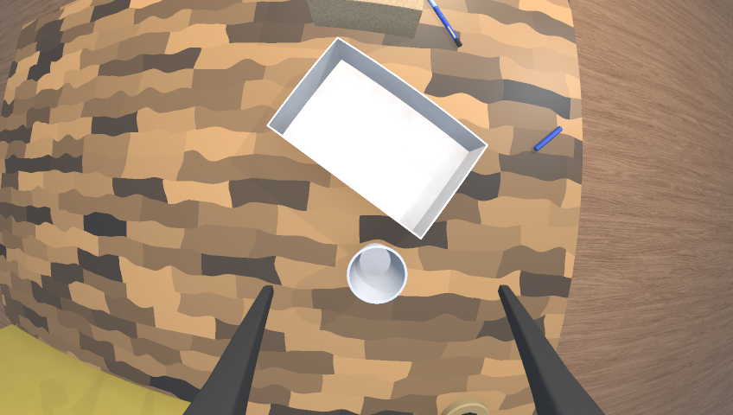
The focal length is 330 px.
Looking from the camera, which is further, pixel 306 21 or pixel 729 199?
pixel 729 199

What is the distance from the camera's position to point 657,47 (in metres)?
1.21

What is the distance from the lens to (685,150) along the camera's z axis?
48.78 inches

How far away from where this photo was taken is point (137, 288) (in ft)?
1.54

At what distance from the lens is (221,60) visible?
1.490 ft

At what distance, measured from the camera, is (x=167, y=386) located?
1.573 ft

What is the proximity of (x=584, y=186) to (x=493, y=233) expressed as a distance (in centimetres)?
111.9

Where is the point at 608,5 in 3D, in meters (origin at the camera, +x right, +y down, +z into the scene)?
(1.334, -1.110, 1.202)

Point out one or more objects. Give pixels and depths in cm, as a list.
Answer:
- pen (445, 22): 44.5 cm
- bin (379, 136): 45.8 cm
- cup (377, 274): 46.6 cm

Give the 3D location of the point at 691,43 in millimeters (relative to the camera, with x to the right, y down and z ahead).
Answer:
(2194, -1104, 1206)

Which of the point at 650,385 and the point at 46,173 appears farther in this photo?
the point at 650,385

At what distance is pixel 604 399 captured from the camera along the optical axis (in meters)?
1.30

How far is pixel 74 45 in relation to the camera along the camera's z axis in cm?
44.7

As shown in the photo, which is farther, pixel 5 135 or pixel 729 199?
pixel 729 199

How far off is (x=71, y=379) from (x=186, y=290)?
419 mm

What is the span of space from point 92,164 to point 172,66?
244mm

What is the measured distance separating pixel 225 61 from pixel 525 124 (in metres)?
0.49

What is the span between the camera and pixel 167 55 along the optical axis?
452 millimetres
